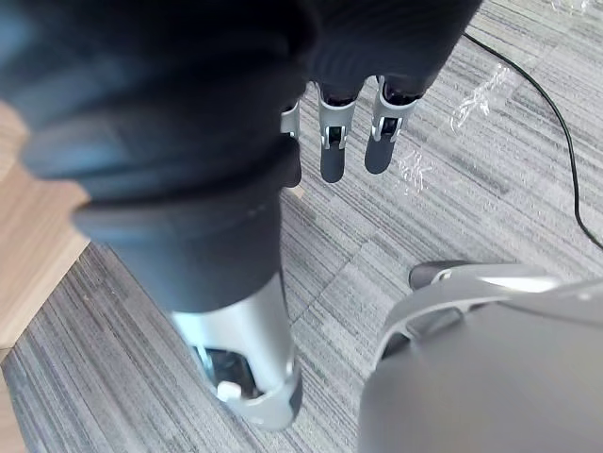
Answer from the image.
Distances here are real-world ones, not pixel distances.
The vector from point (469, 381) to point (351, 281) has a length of 0.371 m.
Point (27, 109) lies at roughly 0.041 m from the camera.
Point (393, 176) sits 0.548 m from the camera.
